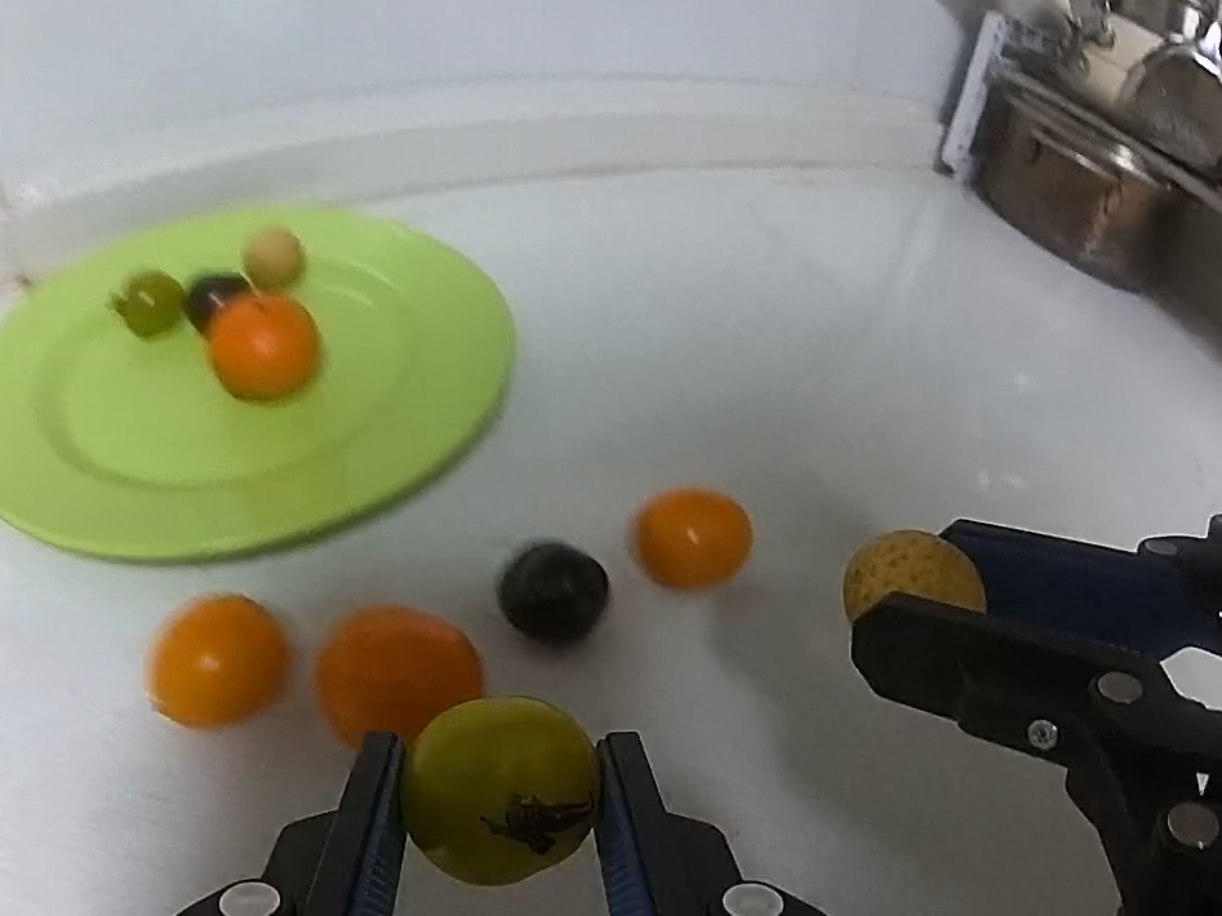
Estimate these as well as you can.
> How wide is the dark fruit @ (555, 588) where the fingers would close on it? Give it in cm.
2.8 centimeters.
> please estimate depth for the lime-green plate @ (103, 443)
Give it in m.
0.255 meters.
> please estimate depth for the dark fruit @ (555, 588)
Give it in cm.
20.5 centimeters.
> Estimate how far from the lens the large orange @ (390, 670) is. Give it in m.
0.175 meters.
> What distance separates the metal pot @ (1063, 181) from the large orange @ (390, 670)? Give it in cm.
61.6 centimeters.
